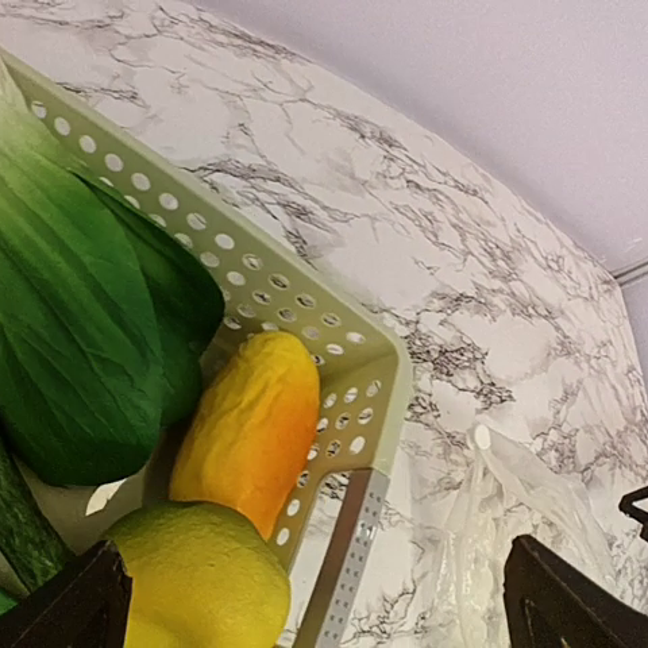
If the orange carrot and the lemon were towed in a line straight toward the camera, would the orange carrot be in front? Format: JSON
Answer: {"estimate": "no"}
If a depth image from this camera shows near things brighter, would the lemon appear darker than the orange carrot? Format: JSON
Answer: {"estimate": "no"}
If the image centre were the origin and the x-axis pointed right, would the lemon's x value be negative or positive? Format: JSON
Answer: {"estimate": "negative"}
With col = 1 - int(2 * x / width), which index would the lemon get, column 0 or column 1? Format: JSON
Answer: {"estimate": "column 1"}
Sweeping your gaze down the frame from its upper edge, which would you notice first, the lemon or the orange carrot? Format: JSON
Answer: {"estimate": "the orange carrot"}
